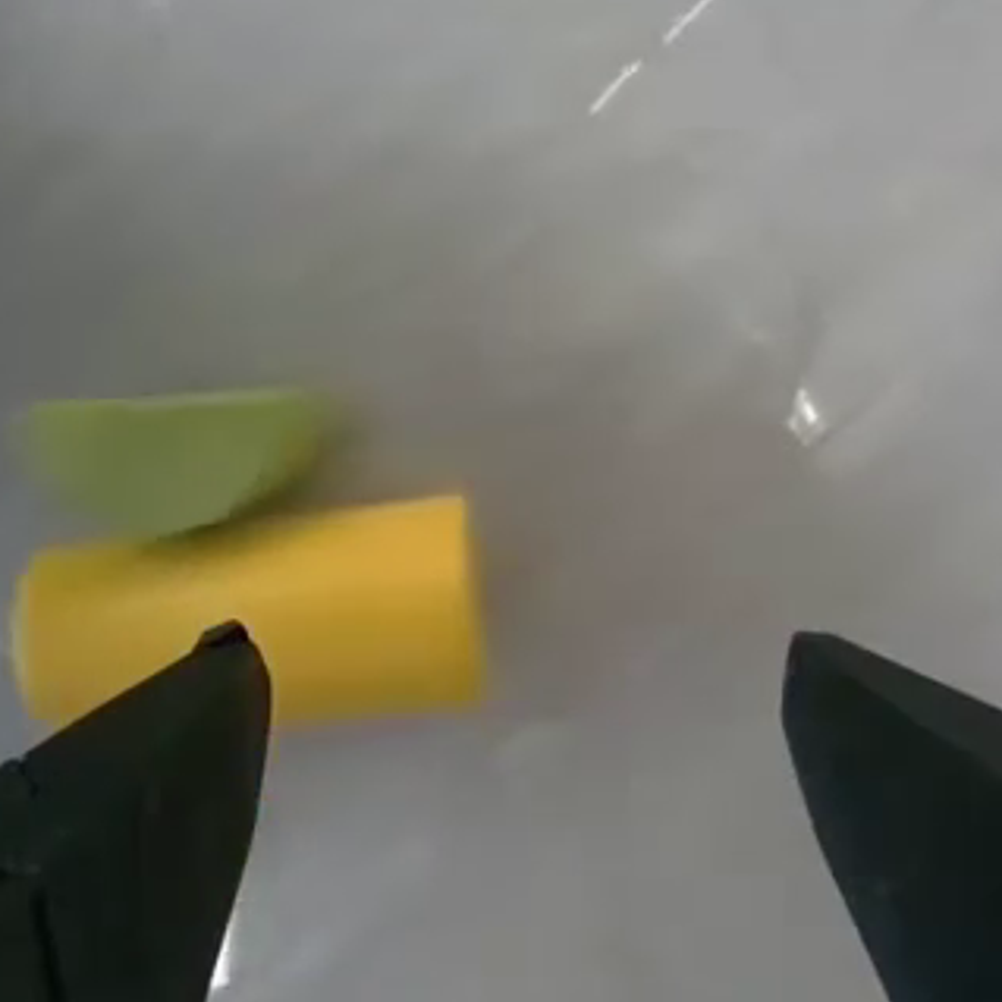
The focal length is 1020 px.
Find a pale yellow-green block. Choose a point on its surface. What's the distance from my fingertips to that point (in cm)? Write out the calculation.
Where the fingertips would meet: at (534, 674), depth ≈ 11.0 cm
Pale yellow-green block: at (174, 457), depth ≈ 14.0 cm
Forward = object depth - fingertip depth = 14.0 - 11.0 = 3.0 cm
Right of the fingertips ≈ -4.7 cm
Down from the fingertips ≈ -2.5 cm
Total distance = √(forward² + right² + down²) = √(3.0² + (-4.7)² + (-2.5)²) = 6.1 cm
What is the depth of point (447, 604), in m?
0.139
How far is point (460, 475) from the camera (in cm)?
16.3
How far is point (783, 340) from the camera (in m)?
0.158
